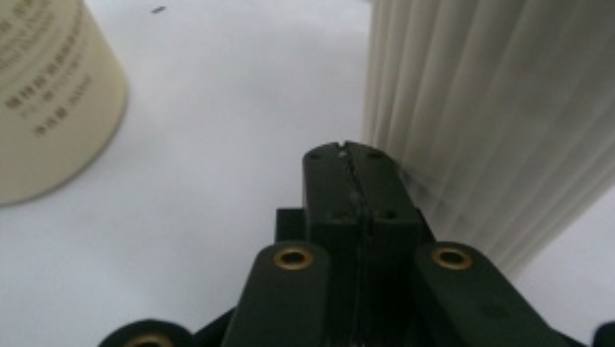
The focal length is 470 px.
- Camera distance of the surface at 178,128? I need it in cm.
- 16.8 centimetres
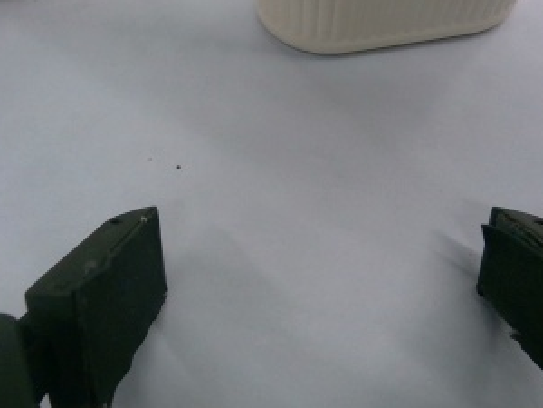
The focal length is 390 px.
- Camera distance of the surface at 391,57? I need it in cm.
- 13.8 centimetres
